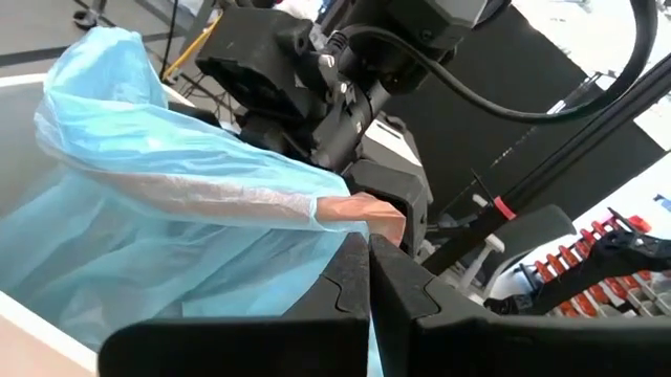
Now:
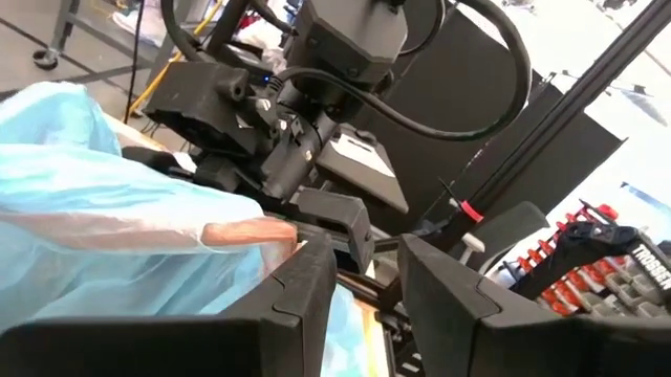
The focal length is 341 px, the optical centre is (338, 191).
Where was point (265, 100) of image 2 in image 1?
[329, 56]
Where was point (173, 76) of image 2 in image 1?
[228, 24]
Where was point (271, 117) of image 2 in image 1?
[331, 78]
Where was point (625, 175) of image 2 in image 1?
[661, 188]
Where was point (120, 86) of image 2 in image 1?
[155, 52]
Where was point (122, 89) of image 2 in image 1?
[156, 55]
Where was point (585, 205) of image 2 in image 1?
[614, 215]
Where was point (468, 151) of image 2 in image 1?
[497, 147]
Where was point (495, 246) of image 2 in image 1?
[515, 247]
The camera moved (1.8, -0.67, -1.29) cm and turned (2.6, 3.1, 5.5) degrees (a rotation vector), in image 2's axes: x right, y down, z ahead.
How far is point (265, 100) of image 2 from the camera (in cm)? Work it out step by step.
Match in image 1: (329, 56)
Lens distortion: small
Corrected for the turn = (329, 56) rotated by (-2.6, -3.1, -5.5) degrees = (299, 75)
Shift in x = 299 − 265 = 34 px
Pixels from centre = 299 − 338 = -39 px
Depth = (focal length × move right − pixels from centre × move ahead) ÷ shift = (341 × 1.8 − (-39) × (-1.29)) ÷ 34 = (613.8 − 50.31) ÷ 34 = 563.49 ÷ 34 = 16.6 cm
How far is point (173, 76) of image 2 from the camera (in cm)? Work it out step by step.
Match in image 1: (228, 24)
Lens distortion: small
Corrected for the turn = (228, 24) rotated by (-2.6, -3.1, -5.5) degrees = (195, 52)
Shift in y = 52 − 76 = -24 px
Pixels from centre = 52 − 191 = -139 px
Depth = (focal length × move down − pixels from centre × move ahead) ÷ shift = (341 × (-0.67) − (-139) × (-1.29)) ÷ (-24) = (-228.47 − 179.31) ÷ (-24) = -407.78 ÷ (-24) = 17.0 cm
